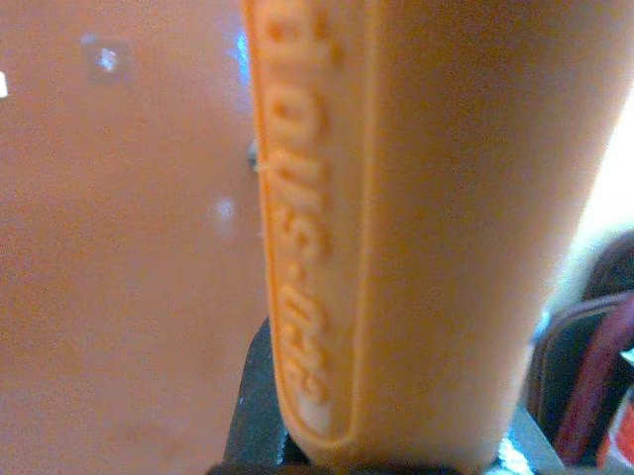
point 457,252 observed depth (cm):
4.8
point 114,111 camera range (cm):
45.0
camera depth of point 553,47 (cm):
3.8
nearer item, point 147,100 vs point 297,378:
point 297,378
point 141,85 depth (from camera) (cm):
44.9
